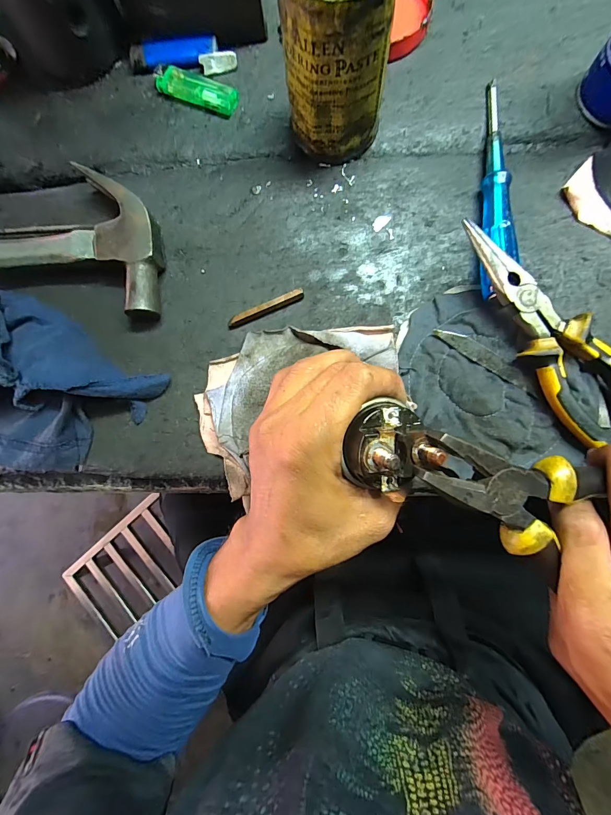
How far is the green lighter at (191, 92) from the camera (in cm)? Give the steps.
Edge pixels: (155, 76), (237, 105)
Actual size across the line of sight ≈ 7.8 cm
Apparent size = √((237 - 155)² + (105 - 76)²) = 87 px
Focal length ≈ 350 px
Distance from the camera = focal length × actual size / apparent size = 350 × 7.8 / 87 = 31.4 cm
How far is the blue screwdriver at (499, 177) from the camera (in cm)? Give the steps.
Edge pixels: (492, 80), (491, 298)
Actual size across the line of sight ≈ 17.5 cm
Apparent size = √((492 - 491)² + (298 - 80)²) = 218 px
Distance from the camera = focal length × actual size / apparent size = 350 × 17.5 / 218 = 28.1 cm
